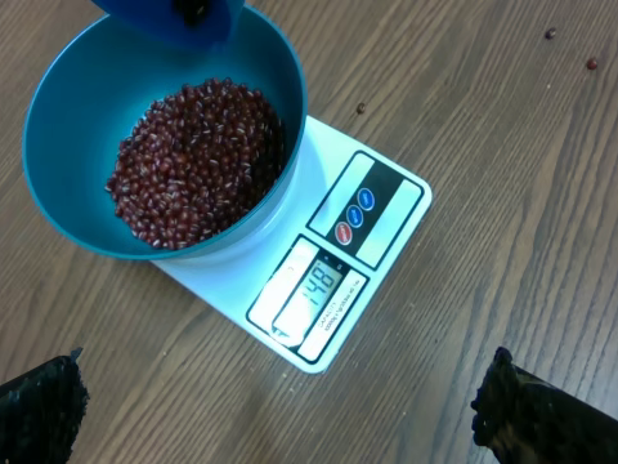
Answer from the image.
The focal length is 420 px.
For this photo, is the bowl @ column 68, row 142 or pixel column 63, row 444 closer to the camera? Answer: Pixel column 63, row 444
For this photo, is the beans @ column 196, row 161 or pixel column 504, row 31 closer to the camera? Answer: The beans @ column 196, row 161
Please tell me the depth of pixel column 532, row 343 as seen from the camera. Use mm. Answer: Roughly 269 mm
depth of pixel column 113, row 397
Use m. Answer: Roughly 0.286 m
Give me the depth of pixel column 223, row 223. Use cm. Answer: Roughly 26.0 cm
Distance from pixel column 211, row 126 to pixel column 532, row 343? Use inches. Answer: Roughly 9.7 in
